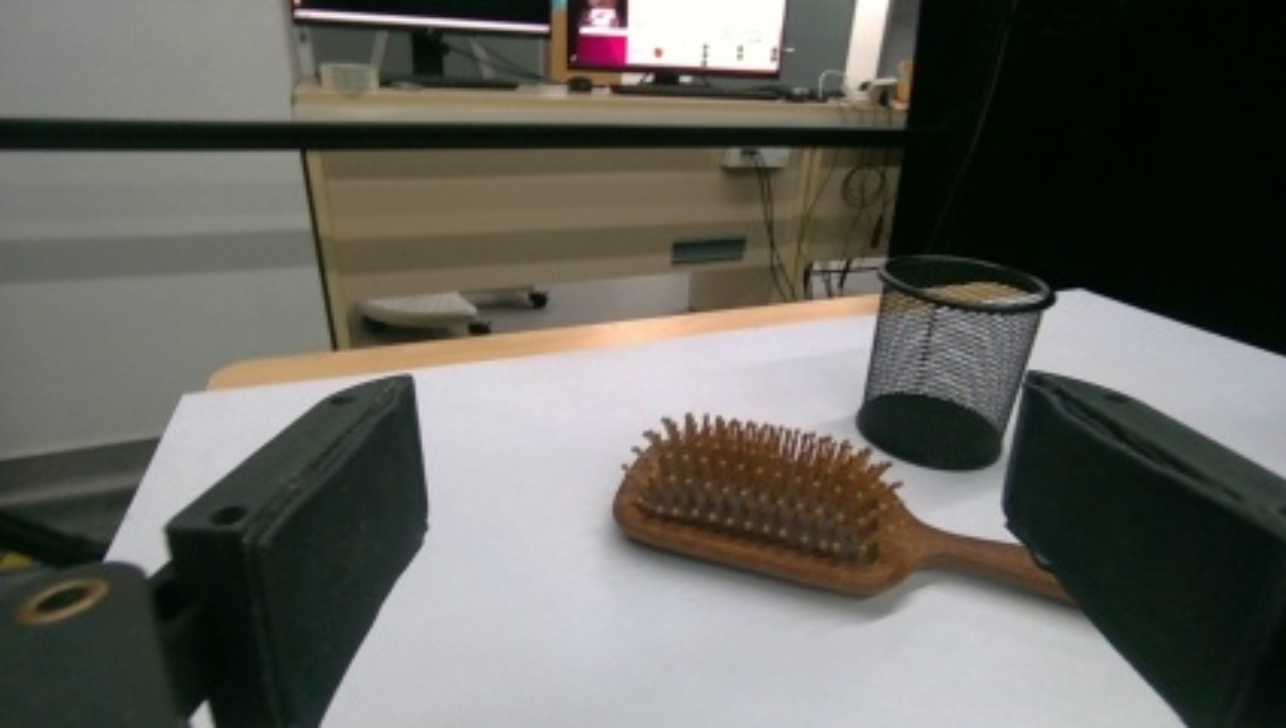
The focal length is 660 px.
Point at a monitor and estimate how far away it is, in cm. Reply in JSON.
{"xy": [668, 37], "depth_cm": 176.8}
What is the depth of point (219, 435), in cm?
36.1
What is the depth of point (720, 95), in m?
1.70
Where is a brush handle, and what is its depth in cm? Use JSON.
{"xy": [993, 559], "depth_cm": 27.5}
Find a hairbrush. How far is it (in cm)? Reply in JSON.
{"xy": [765, 498], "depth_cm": 28.4}
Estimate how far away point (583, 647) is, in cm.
24.2
